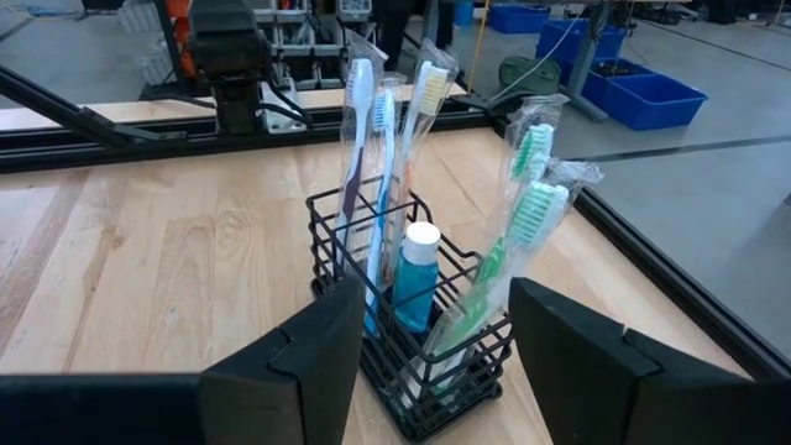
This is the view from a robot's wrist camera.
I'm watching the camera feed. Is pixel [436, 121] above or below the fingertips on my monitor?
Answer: Pixel [436, 121] appears above the fingertips in the image.
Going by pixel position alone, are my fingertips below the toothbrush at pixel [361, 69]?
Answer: Yes.
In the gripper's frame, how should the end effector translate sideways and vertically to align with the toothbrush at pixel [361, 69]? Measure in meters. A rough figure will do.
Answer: Move 0.03 m to the left and 0.06 m up.
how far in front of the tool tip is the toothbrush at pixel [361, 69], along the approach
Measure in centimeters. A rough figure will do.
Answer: Roughly 17 cm.
